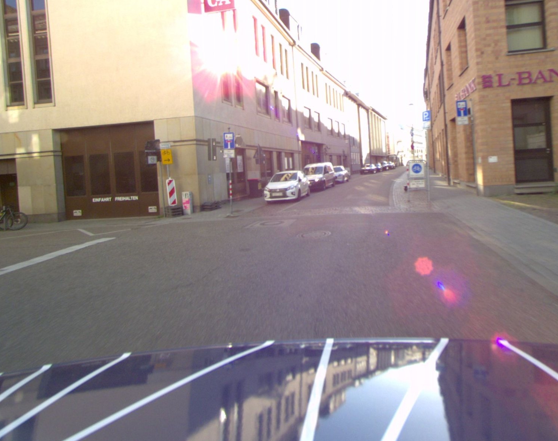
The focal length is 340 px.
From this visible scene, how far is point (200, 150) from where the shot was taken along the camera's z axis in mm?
14712

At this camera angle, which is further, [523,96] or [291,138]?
[291,138]

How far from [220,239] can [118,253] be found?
7.33ft

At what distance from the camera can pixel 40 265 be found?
8474mm

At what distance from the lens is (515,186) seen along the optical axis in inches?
439

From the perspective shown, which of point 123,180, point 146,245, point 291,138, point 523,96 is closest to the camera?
point 146,245

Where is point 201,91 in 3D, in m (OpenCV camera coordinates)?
(-3.23, -5.58, 14.59)

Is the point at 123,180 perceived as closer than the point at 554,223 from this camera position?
No

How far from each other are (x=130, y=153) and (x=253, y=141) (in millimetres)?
6404

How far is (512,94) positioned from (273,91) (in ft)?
50.9

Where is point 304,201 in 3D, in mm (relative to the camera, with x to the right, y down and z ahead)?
(1377, -959, 16580)

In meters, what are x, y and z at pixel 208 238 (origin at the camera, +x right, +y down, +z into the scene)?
(-1.69, 0.39, 9.22)

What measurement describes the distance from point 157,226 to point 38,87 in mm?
9509

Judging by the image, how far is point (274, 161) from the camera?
75.1ft

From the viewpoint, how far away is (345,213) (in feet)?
40.8

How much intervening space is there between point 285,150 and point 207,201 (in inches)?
428

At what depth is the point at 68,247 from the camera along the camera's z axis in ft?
33.6

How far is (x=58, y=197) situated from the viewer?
1672 centimetres

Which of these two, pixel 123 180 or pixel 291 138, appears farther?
pixel 291 138

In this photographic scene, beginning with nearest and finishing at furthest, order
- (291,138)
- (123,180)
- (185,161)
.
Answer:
(185,161) < (123,180) < (291,138)

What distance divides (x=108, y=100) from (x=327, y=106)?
2622 centimetres

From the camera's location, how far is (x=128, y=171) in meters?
15.9

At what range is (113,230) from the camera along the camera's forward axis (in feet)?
42.9
